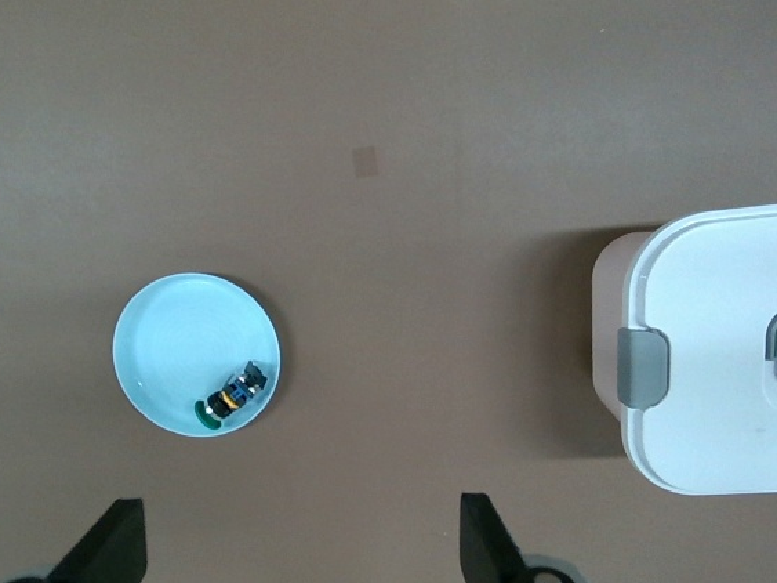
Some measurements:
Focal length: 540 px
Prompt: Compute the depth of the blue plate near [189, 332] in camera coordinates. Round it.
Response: 59 cm

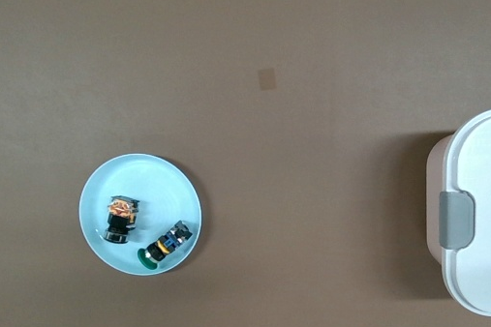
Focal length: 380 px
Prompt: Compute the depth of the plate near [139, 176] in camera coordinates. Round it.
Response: 57 cm

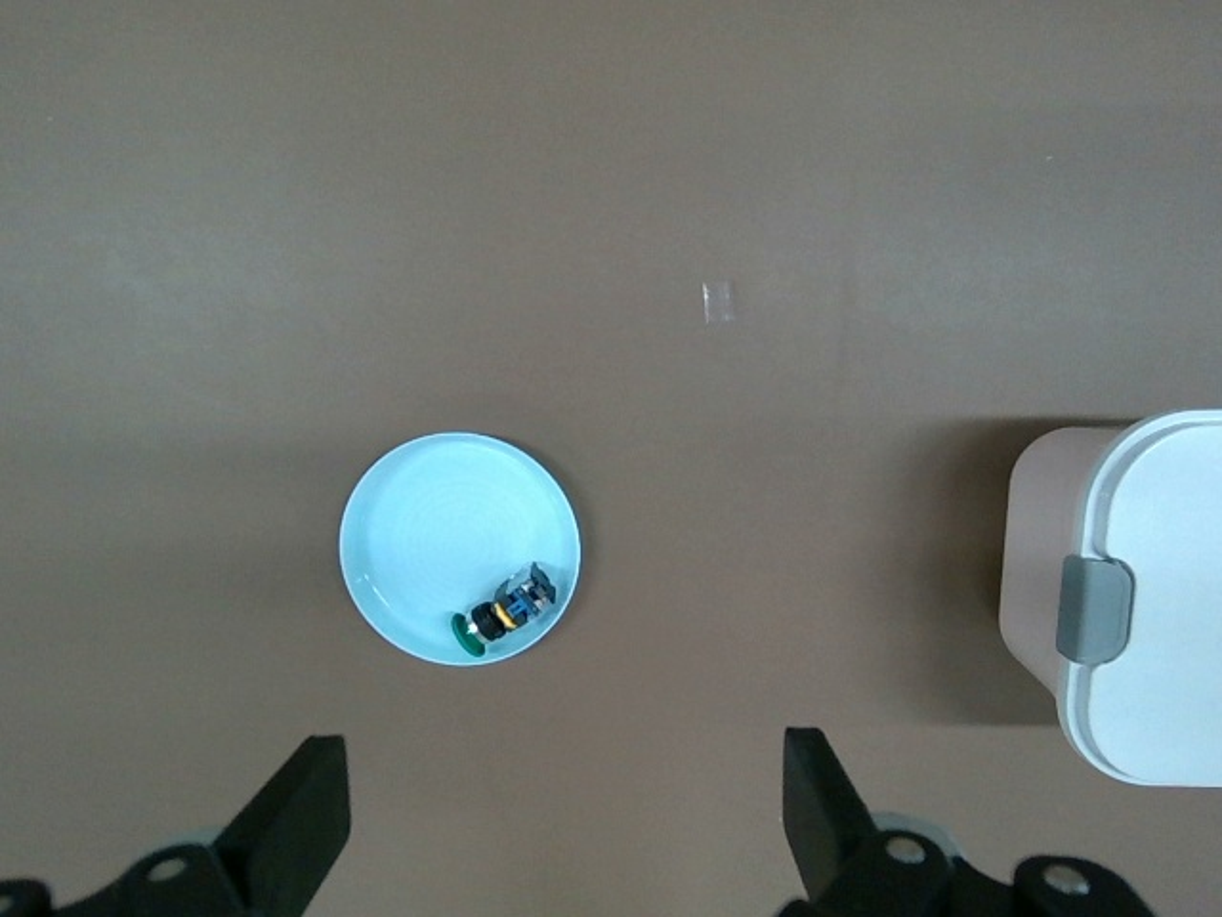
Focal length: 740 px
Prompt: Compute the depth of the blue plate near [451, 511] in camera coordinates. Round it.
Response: 58 cm

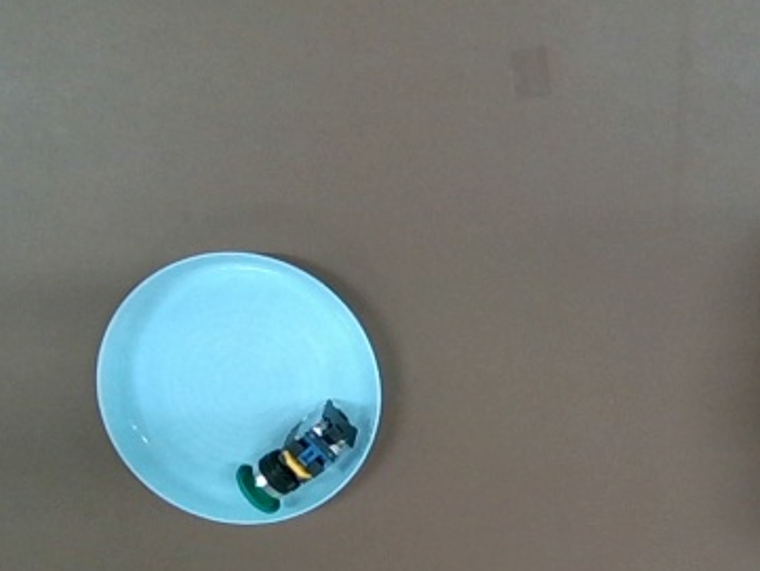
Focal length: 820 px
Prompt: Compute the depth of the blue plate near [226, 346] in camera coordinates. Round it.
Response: 54 cm

